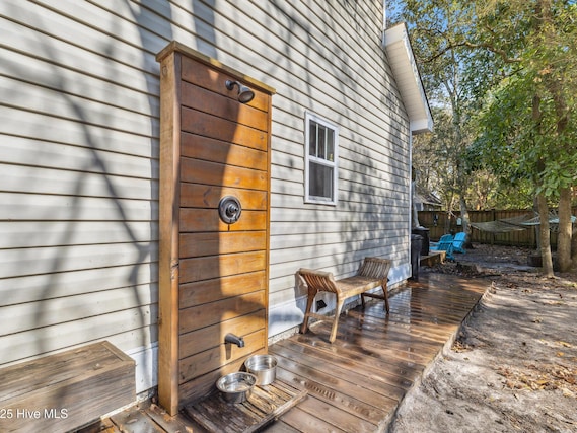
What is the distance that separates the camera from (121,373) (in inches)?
58.0

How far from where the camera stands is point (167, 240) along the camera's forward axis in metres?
2.09

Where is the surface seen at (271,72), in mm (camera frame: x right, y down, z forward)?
(-177, -1520, 3226)

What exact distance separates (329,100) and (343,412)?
11.7 feet

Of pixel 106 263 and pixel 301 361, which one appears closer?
pixel 106 263

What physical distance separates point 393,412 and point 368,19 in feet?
18.4

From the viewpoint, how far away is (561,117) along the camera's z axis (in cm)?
639

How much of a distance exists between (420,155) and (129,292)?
17.9 metres

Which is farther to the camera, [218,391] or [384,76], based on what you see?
[384,76]

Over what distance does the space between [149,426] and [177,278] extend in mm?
901

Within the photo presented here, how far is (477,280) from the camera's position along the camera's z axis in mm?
6775

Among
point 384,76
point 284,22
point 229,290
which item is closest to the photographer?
point 229,290

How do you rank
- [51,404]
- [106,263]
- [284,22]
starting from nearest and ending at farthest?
[51,404], [106,263], [284,22]

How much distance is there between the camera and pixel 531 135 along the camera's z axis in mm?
6854

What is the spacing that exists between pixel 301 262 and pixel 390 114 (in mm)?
3875

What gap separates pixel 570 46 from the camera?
18.0 feet

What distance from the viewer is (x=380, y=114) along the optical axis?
5.51 meters

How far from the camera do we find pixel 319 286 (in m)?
3.39

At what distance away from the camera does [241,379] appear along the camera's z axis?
7.66ft

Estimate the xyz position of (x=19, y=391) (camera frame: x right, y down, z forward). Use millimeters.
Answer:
(-1095, 717, 1290)

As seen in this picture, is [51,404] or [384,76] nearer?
[51,404]

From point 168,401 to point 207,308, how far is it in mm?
617

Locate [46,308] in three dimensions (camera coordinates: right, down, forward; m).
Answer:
(-1.34, 0.51, 1.74)
